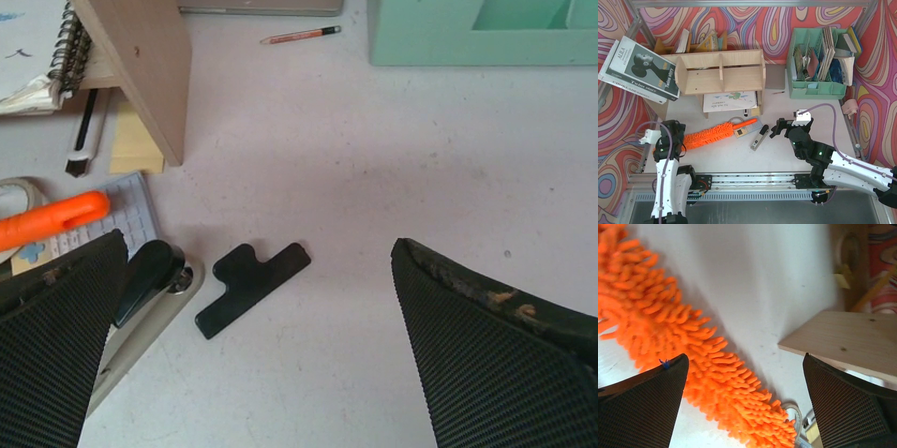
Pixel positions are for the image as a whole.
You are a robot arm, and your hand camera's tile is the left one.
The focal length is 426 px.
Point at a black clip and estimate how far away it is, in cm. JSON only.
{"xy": [249, 285], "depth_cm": 32.6}
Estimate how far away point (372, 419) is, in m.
0.286
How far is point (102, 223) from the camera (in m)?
0.354
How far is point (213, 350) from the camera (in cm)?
31.6
